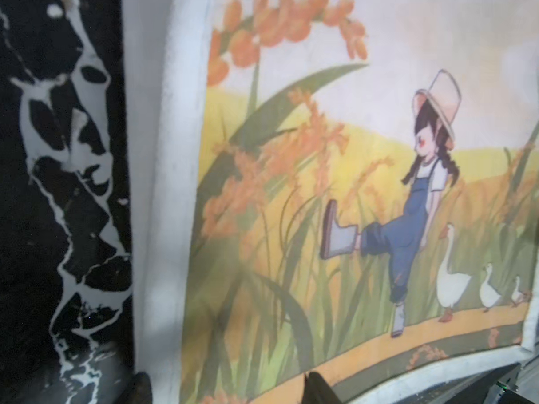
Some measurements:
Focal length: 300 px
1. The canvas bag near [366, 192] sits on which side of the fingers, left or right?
right
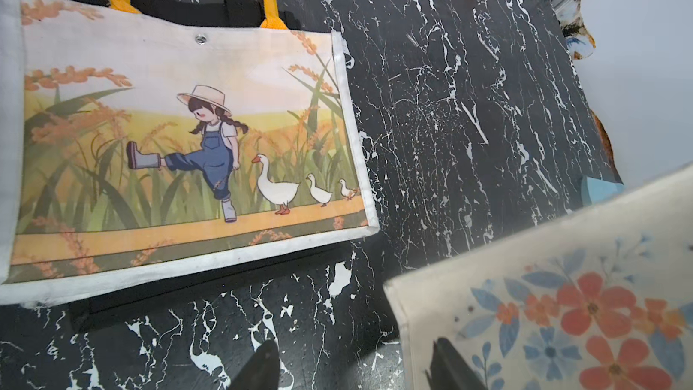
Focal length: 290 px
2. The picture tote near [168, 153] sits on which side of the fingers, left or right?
left
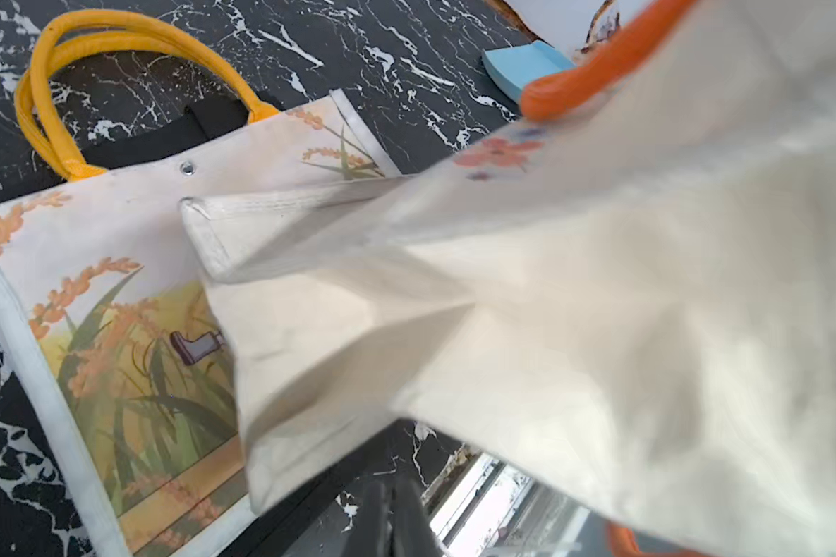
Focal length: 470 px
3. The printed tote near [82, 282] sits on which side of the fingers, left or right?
left
